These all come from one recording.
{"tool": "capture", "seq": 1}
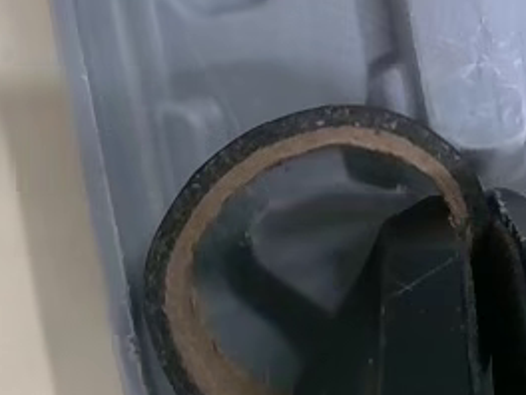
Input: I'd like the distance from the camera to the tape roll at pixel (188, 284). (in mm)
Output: About 96 mm from the camera.
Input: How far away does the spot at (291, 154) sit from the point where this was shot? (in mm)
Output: It's about 95 mm away.
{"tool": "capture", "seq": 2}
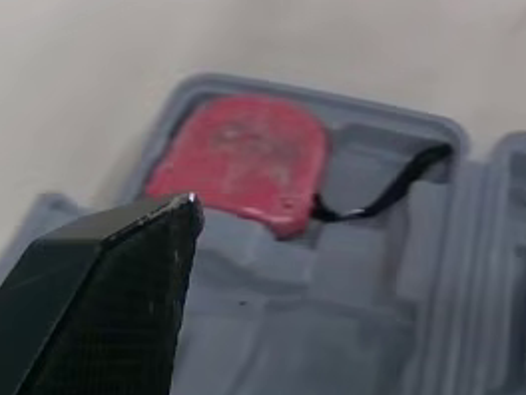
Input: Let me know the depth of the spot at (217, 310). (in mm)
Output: 271 mm or so.
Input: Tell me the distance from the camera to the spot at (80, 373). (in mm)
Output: Maybe 70 mm.
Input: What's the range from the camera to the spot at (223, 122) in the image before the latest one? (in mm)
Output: I'd estimate 107 mm.
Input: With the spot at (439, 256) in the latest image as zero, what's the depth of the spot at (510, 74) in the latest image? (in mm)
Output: 75 mm behind.
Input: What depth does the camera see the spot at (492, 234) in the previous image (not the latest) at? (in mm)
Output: The camera is 88 mm from the spot at (492, 234) in the previous image (not the latest).
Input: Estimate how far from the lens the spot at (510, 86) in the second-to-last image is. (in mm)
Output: About 100 mm.
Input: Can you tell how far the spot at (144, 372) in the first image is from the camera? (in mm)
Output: 97 mm.
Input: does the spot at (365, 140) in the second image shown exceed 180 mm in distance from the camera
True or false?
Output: True
